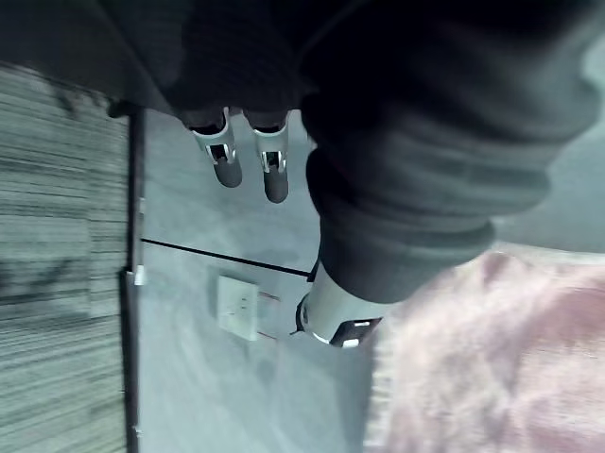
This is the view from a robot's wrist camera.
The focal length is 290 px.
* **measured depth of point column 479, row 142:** 61 mm
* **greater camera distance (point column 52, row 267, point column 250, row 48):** point column 52, row 267
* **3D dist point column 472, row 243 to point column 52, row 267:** 703 mm
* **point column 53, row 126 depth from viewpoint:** 530 mm
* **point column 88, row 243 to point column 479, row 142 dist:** 712 mm
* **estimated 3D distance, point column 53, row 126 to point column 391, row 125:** 702 mm
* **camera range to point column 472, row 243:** 85 mm
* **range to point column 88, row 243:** 582 mm
